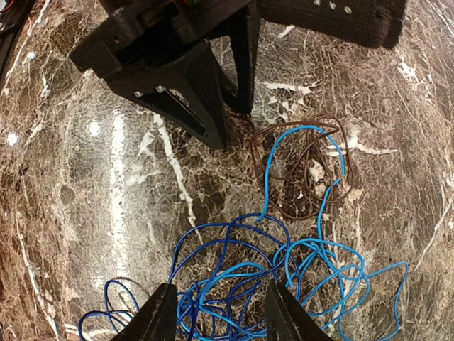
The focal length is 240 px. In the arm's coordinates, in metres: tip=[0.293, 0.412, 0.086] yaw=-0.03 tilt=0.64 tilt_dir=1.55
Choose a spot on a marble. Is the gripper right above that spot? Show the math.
Marble: at (104, 184)
Where the gripper would land: (222, 264)
Offset right in the image ≈ -0.091 m
Offset up in the image ≈ 0.056 m
Image right, in the arm's axes = (cos(yaw), sin(yaw)) = (cos(-0.03), sin(-0.03)) = (1.000, -0.030)
Image up, in the arm's axes = (-sin(yaw), cos(yaw)) = (0.030, 1.000)
Move = offset right × image right + offset up × image up = -0.091 × (1.000, -0.030) + 0.056 × (0.030, 1.000) = (-0.089, 0.059) m
Goal = tip + move = (0.293, 0.412) + (-0.089, 0.059) = (0.204, 0.471) m
Distance to move = √((-0.089)² + 0.059²) = 0.107 m
Lined up (within 0.02 m)? 0.107 ≥ 0.02, so no
